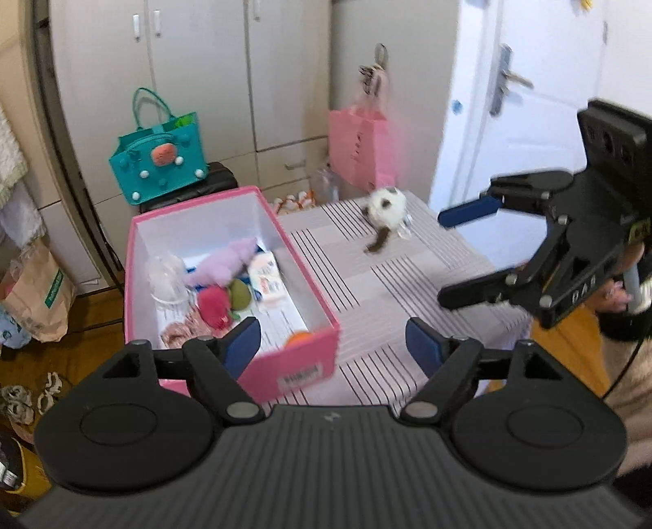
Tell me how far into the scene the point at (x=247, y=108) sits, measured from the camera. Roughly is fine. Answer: around 104 cm
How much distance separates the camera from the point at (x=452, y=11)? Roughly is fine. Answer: around 52 cm
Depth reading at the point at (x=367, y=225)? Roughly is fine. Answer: around 57 cm
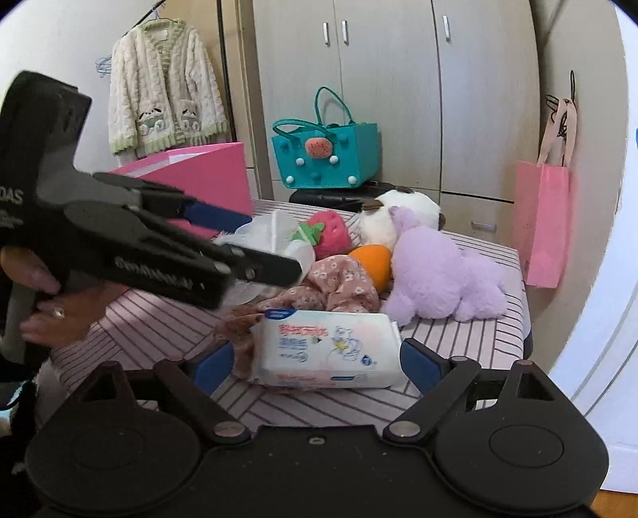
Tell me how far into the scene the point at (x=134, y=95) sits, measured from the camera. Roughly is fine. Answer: around 87 cm
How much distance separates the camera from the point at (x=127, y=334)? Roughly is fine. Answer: around 21 cm
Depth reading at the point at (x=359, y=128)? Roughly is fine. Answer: around 81 cm
